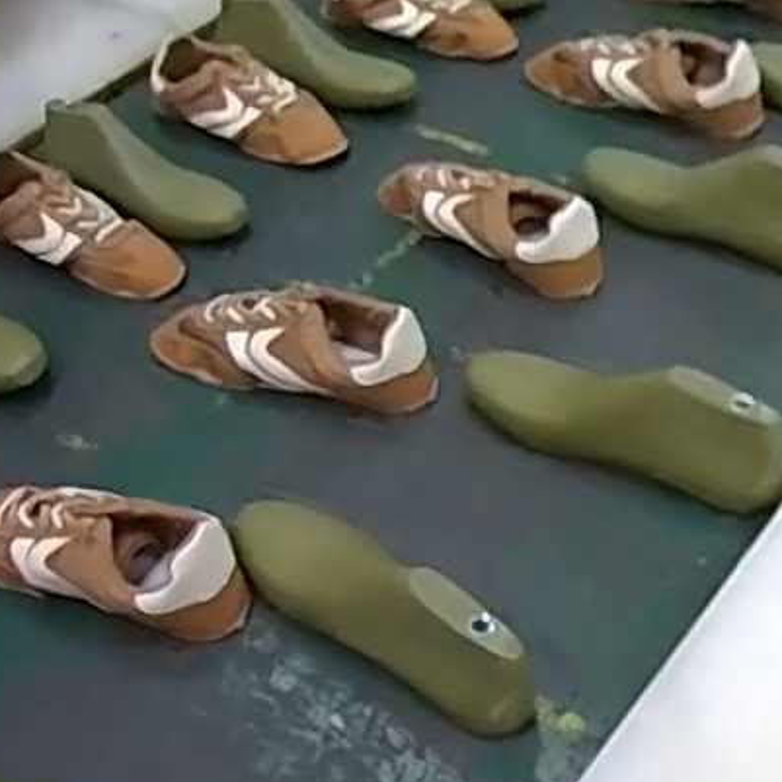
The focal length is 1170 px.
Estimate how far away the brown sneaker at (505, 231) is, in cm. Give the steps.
Edges: (393, 172), (601, 285)
Real size parallel to the image plane ≈ 21.4 cm
Size in pixels = √((601 - 393)² + (285 - 172)²) = 237 px
Depth = focal length · real size / size in pixels = 1170 · 21.4 / 237 = 105.6 cm
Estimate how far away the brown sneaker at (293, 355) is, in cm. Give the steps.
Edges: (150, 333), (437, 379)
Real size parallel to the image plane ≈ 24.1 cm
Size in pixels = √((437 - 150)² + (379 - 333)²) = 291 px
Depth = focal length · real size / size in pixels = 1170 · 24.1 / 291 = 96.9 cm
